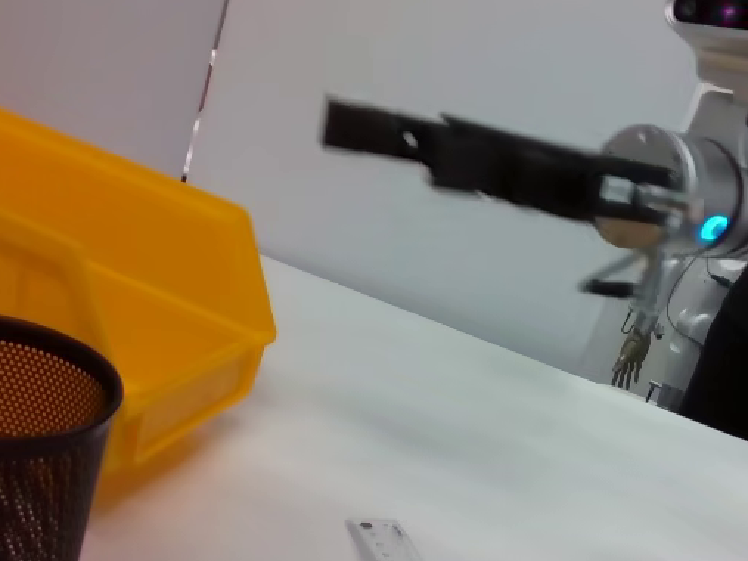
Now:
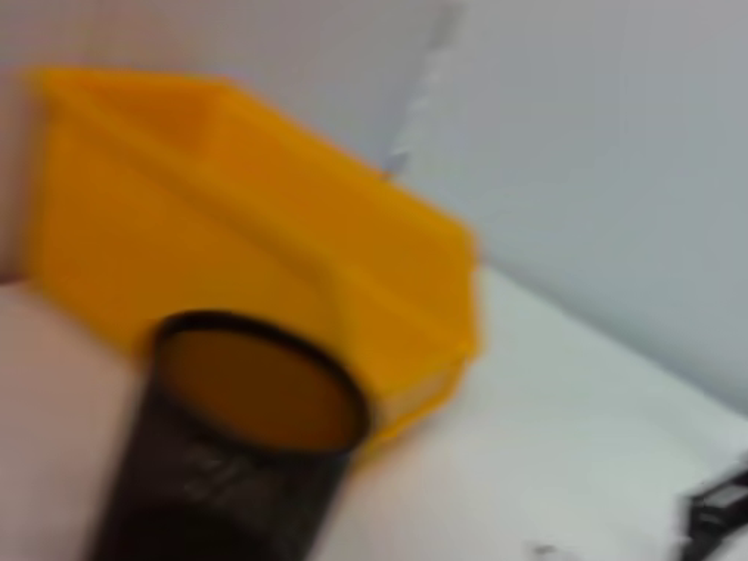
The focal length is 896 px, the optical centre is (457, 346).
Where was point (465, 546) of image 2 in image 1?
[277, 535]
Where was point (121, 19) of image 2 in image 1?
out of view
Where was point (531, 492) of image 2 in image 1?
[350, 471]
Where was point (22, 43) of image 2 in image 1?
out of view
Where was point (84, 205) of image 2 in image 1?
out of view
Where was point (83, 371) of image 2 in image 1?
out of view
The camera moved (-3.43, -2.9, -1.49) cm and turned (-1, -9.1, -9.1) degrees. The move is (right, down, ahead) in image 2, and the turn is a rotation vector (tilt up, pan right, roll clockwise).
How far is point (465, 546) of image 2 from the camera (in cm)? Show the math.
In image 1: (277, 535)
Lens distortion: small
Without the rotation = (277, 535) rotated by (1, 9.1, 9.1) degrees = (396, 496)
Disparity in x = 396 - 465 = -69 px
Pixels from centre = 396 - 457 = -61 px
Depth = (focal length * move right - pixels from centre * move ahead) / disparity = (896 * (-3.43) - (-61) * (-1.49)) / (-69) = (-3073.28 - 90.89) / (-69) = -3164.17 / (-69) = 45.9 cm
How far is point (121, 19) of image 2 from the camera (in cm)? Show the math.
In image 1: out of view, so can't triangulate
Depth by eye ~ 47.6 cm
